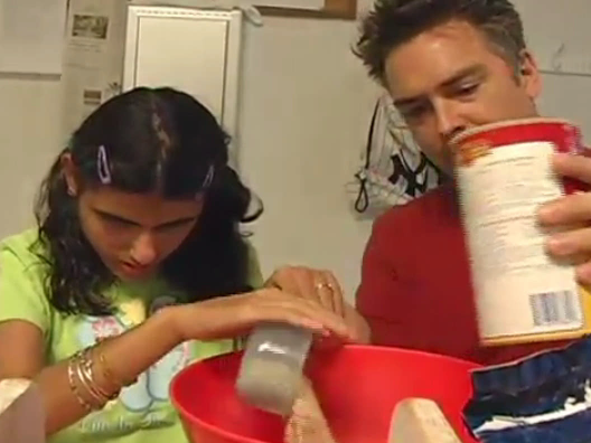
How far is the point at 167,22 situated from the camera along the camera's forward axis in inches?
68.3

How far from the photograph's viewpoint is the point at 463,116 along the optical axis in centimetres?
100

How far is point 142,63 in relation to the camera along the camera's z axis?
5.70 ft

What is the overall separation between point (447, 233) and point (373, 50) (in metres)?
0.22

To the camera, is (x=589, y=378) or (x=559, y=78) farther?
(x=559, y=78)

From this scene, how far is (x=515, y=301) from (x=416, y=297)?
0.54 meters

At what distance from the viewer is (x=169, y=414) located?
118 centimetres

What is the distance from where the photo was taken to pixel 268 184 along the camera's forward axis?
5.96ft

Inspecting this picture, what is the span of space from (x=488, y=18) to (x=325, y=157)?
2.51ft

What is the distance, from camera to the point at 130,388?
3.81ft

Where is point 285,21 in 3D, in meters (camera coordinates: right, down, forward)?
(-0.02, -0.35, 1.78)

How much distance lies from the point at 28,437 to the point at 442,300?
25.0 inches

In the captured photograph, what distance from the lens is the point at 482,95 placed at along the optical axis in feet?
3.31

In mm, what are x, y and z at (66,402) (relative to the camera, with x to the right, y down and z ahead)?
(-209, 165, 926)

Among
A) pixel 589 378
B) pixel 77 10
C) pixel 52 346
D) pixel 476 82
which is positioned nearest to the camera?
pixel 589 378

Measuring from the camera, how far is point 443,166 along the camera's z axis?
1066 mm

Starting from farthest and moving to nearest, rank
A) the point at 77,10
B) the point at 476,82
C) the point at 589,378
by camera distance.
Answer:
the point at 77,10 → the point at 476,82 → the point at 589,378

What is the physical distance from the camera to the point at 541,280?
55 cm

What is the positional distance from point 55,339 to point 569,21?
1.12m

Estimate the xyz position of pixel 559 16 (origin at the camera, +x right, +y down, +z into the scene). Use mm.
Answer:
(478, -372, 1827)

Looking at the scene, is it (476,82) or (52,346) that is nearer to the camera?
(476,82)

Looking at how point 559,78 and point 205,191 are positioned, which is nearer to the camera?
point 205,191

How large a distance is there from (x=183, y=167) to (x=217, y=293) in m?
0.20
